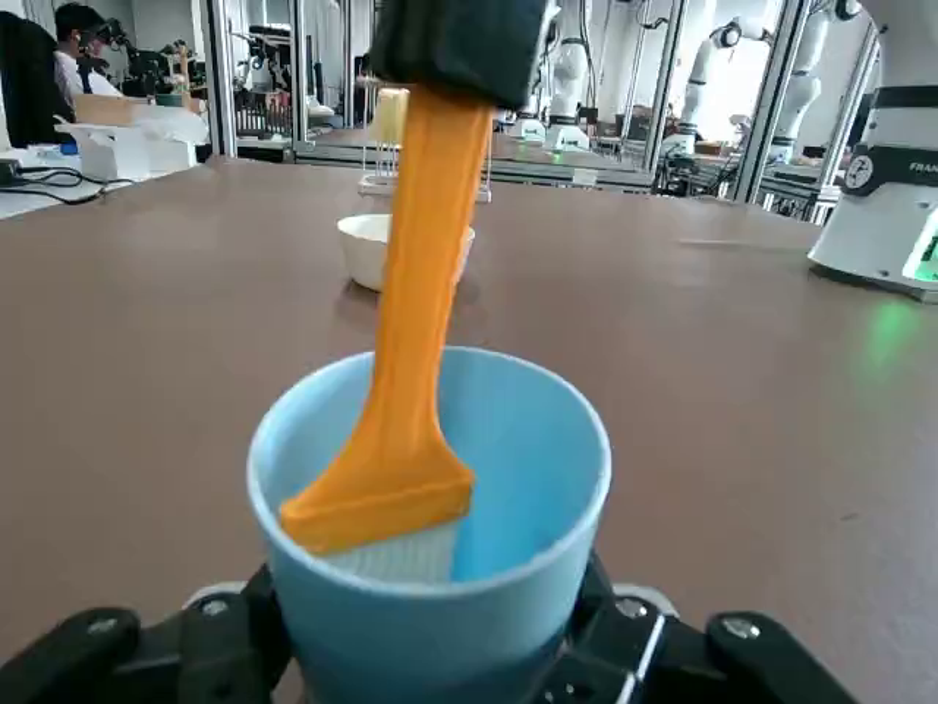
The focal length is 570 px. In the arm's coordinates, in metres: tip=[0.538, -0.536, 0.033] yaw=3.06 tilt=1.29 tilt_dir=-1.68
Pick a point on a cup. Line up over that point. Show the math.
Cup: at (506, 492)
Where the gripper would land: (441, 544)
Error right in the image ≈ 0.016 m
Error up in the image ≈ -0.007 m, ignoring height (the point only appears above the landing spot because of the viewpoint)
Image right, in the arm's axes = (cos(yaw), sin(yaw)) = (cos(3.06), sin(3.06)) = (-0.997, 0.082)
Image up, in the arm's axes = (-sin(yaw), cos(yaw)) = (-0.082, -0.997)
Move = error right × image right + error up × image up = 0.016 × (-0.997, 0.082) + (-0.007) × (-0.082, -0.997) = (-0.015, 0.008) m
New position = tip + move = (0.538, -0.536) + (-0.015, 0.008) = (0.523, -0.528) m
Length of the move = √((-0.015)² + 0.008²) = 0.017 m
Lined up already (within 0.02 m)? 0.017 < 0.02, so yes
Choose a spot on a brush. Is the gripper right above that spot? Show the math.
Brush: at (412, 368)
Where the gripper would land: (441, 544)
Error right in the image ≈ -0.006 m
Error up in the image ≈ -0.034 m, ignoring height (the point only appears above the landing spot because of the viewpoint)
Image right, in the arm's axes = (cos(yaw), sin(yaw)) = (cos(3.06), sin(3.06)) = (-0.997, 0.082)
Image up, in the arm's axes = (-sin(yaw), cos(yaw)) = (-0.082, -0.997)
Move = error right × image right + error up × image up = -0.006 × (-0.997, 0.082) + (-0.034) × (-0.082, -0.997) = (0.009, 0.033) m
New position = tip + move = (0.538, -0.536) + (0.009, 0.033) = (0.547, -0.503) m
Length of the move = √(0.009² + 0.033²) = 0.034 m
Lined up (within 0.02 m)? 0.034 ≥ 0.02, so no
